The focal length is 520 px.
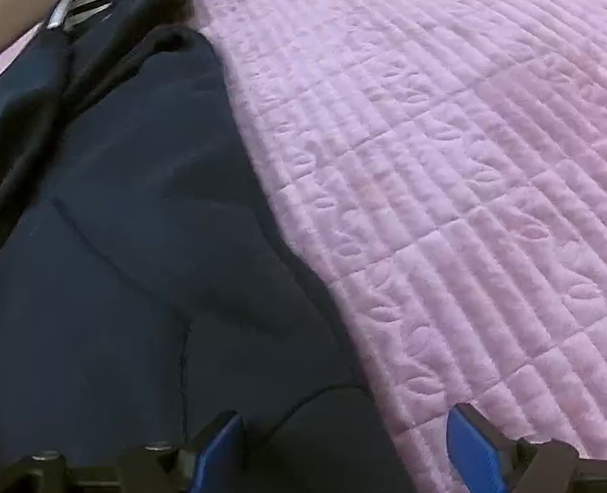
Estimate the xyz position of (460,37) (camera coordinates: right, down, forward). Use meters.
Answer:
(0.092, -0.129, 0.286)

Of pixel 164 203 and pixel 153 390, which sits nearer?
pixel 153 390

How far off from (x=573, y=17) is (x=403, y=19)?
111mm

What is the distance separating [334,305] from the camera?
20.7 cm

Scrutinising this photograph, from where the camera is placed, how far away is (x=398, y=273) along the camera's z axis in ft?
0.683

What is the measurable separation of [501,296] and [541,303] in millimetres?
16

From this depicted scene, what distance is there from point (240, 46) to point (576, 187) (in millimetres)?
272

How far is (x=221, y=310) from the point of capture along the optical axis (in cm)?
22.0

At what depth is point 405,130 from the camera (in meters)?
0.255

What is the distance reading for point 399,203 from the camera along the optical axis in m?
0.229

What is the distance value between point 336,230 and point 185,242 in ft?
0.244

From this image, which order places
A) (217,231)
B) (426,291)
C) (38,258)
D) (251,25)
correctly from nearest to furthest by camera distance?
(426,291) < (217,231) < (38,258) < (251,25)

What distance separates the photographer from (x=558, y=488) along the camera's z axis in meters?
0.069

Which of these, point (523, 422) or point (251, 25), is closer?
point (523, 422)

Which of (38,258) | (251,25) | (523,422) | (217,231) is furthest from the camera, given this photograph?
(251,25)

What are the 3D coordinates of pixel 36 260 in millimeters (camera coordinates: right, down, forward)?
(-170, 6, 298)

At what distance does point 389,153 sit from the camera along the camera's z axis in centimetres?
25.0

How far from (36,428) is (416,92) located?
0.866 feet

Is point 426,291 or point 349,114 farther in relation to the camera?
point 349,114

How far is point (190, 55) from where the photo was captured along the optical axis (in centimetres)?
37.6

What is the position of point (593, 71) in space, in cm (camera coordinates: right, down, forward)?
(15.1, -9.7, 23.3)

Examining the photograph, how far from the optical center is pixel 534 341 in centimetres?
16.9

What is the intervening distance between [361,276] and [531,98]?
0.423 ft
